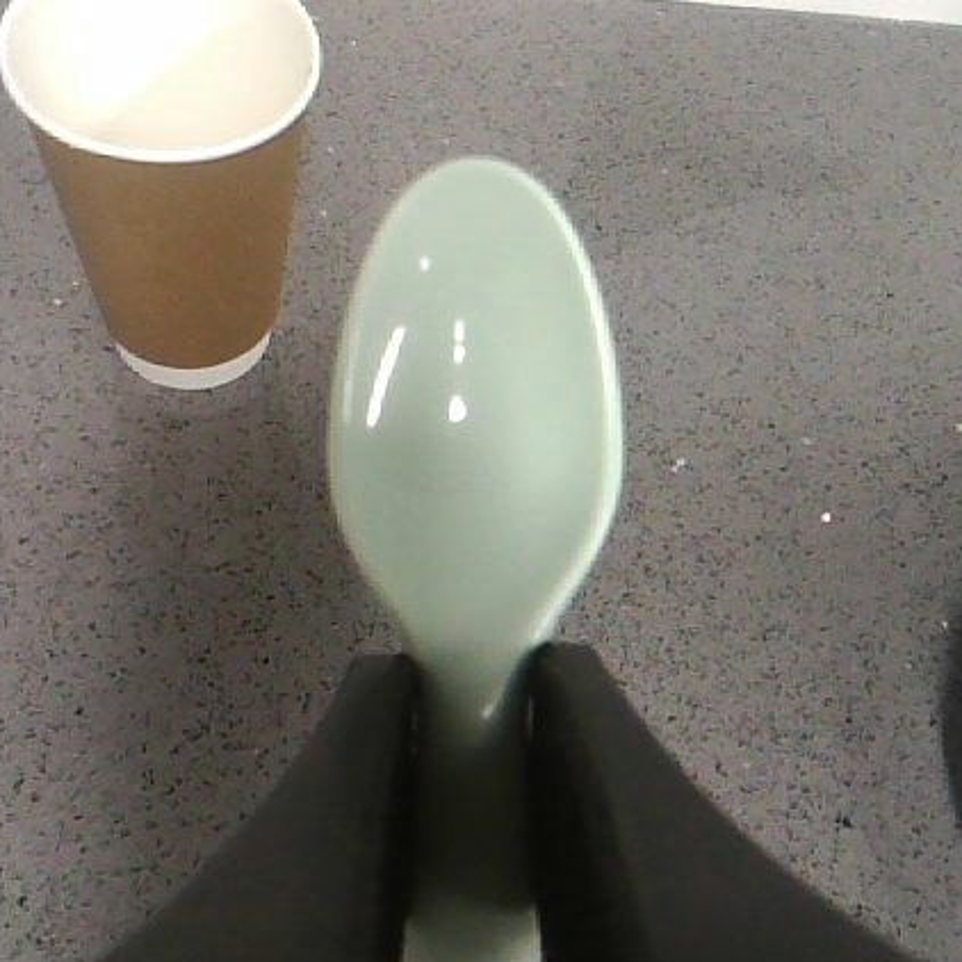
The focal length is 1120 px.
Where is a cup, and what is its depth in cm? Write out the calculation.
Location: (160, 64)
Edge pixels: (63, 206), (308, 102)
Size in the image = sqrt((308 - 63)**2 + (206 - 102)**2) = 266 px
True size ~ 8.0 cm
Depth = focal length * true size / size in the image = 1120 * 8.0 / 266 = 33.7 cm
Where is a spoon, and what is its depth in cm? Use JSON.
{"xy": [475, 447], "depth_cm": 12.3}
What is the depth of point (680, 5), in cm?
57.7
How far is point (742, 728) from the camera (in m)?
0.378
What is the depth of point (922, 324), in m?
0.484
